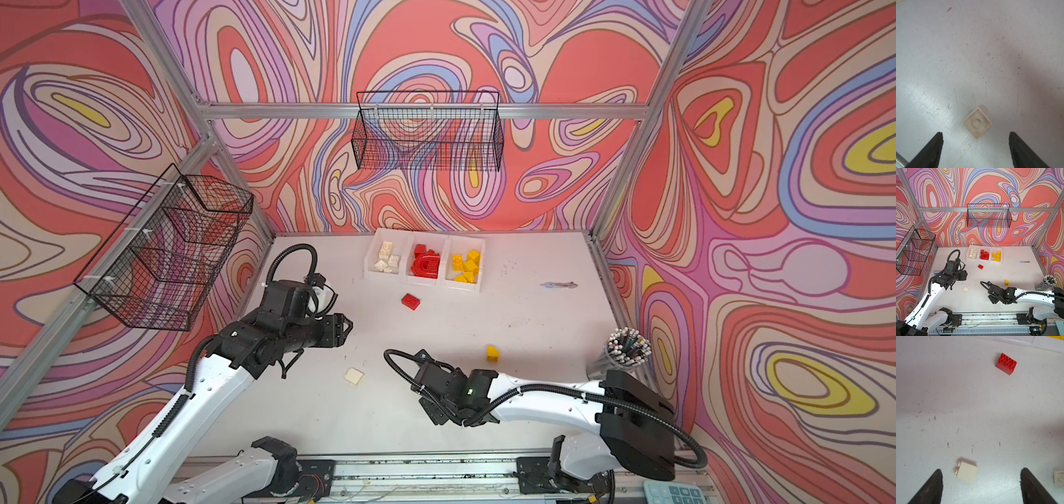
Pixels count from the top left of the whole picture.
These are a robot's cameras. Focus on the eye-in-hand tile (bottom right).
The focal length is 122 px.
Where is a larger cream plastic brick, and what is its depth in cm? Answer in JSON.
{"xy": [967, 471], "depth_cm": 25.9}
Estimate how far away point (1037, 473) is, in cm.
30.3
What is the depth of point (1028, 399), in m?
0.34
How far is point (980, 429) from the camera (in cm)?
29.4
